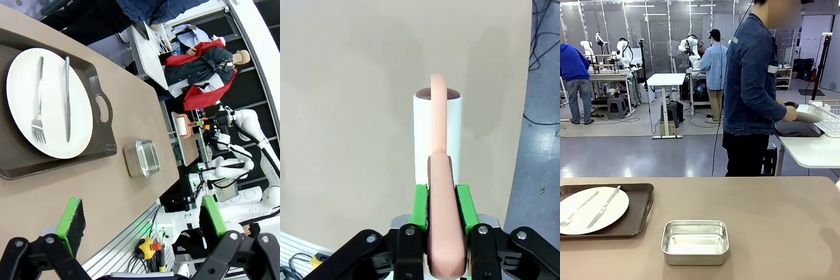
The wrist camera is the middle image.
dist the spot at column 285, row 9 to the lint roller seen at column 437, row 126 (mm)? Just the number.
398
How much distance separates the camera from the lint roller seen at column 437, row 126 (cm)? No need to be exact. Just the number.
19
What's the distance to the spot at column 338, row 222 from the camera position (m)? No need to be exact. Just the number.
0.46
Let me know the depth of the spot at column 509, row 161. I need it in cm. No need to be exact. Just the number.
35
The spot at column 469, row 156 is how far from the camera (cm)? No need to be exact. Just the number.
36
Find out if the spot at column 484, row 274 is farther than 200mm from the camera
no
